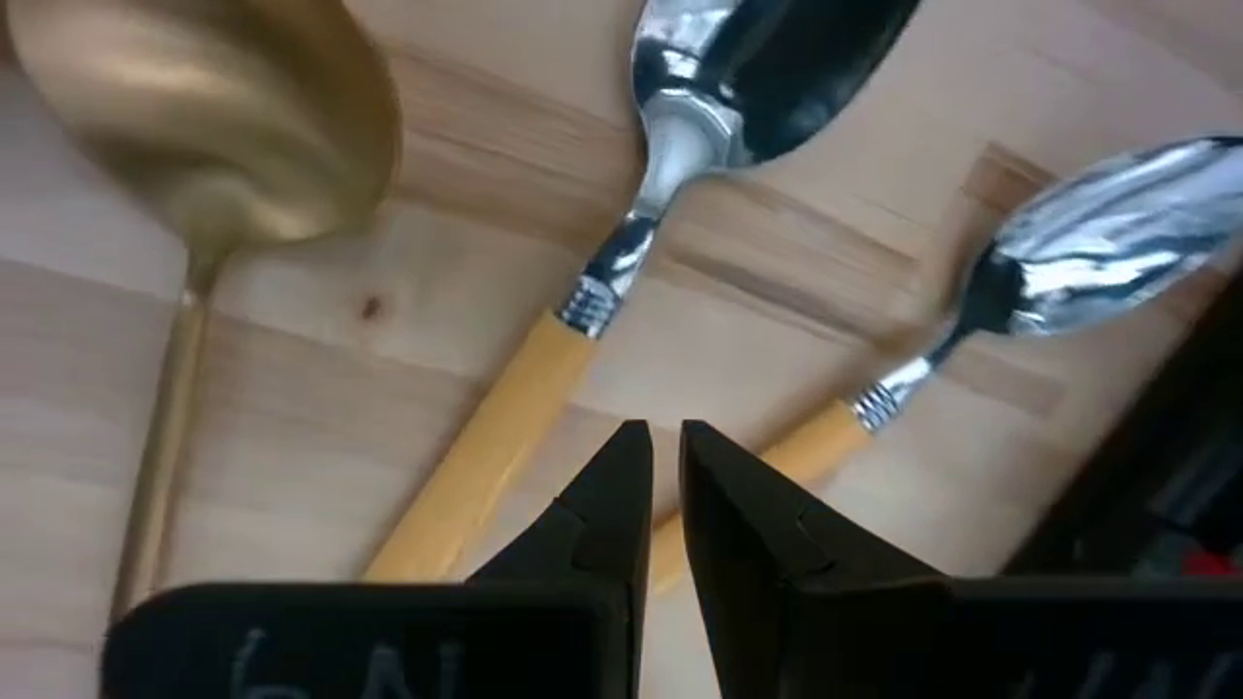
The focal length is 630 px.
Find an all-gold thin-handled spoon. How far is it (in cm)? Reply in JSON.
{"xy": [222, 98], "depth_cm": 9.1}
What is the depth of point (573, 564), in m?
0.061
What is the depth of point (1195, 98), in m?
0.140
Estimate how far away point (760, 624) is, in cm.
6.9
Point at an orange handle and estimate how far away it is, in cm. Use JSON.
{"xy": [515, 416], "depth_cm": 13.3}
